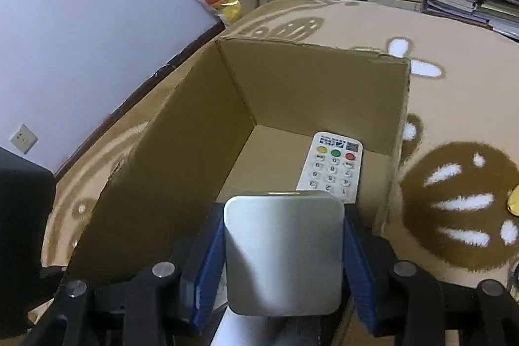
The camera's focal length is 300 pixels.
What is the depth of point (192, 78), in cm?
20.5
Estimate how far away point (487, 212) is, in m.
0.193
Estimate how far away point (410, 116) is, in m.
0.267
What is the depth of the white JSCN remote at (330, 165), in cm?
22.9
